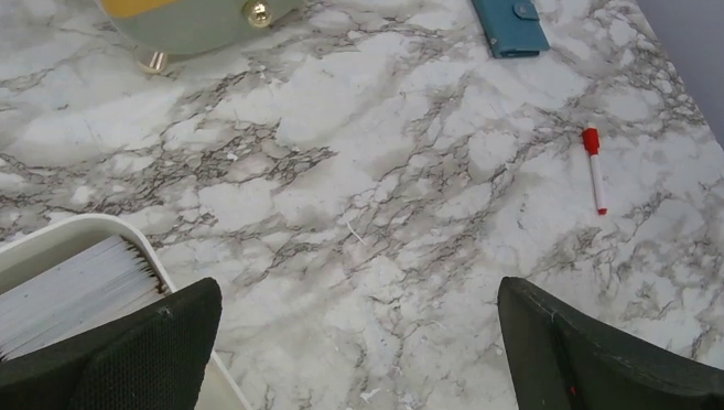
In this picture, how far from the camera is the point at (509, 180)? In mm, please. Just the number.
496
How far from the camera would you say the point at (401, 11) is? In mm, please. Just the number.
527
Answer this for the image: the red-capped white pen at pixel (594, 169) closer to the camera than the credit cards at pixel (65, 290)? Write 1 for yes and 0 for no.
0
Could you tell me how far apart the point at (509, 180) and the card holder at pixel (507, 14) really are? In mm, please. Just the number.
206
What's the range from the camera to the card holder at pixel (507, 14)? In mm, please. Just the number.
559
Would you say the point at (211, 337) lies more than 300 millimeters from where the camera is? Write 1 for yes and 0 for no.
0
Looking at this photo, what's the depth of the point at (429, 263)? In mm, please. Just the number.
430
